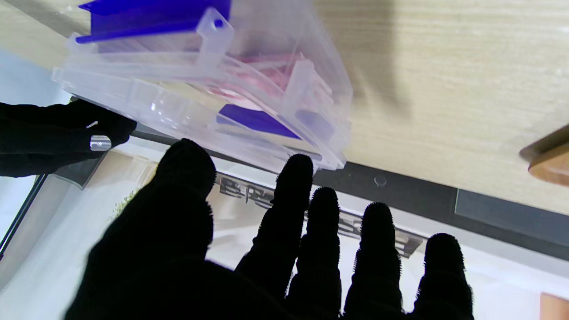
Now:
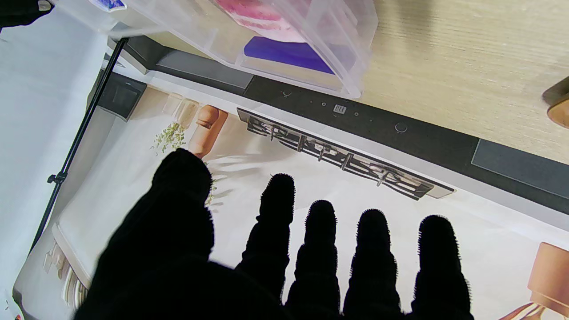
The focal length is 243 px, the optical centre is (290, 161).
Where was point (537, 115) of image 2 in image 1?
[515, 169]
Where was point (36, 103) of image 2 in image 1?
out of view
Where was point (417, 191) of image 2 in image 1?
[406, 248]
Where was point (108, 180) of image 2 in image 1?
[55, 261]
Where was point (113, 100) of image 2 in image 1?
[69, 167]
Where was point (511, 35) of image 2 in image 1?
[487, 102]
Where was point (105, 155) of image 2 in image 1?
[54, 231]
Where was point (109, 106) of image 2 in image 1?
[63, 173]
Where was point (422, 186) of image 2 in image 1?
[411, 242]
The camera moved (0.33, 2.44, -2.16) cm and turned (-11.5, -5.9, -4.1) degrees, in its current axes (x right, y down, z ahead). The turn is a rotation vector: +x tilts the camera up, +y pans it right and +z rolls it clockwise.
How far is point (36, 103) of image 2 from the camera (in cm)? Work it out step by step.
Match in image 1: out of view, so can't triangulate
Depth by eye ≈ 80.5 cm
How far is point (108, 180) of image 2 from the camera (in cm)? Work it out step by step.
Match in image 1: (55, 261)
Lens distortion: small
Corrected for the turn = (55, 261) rotated by (11.5, 5.9, 4.1) degrees = (105, 188)
Shift in y = 188 − 180 = 8 px, too small to triangulate
Depth by eye ≈ 73.3 cm
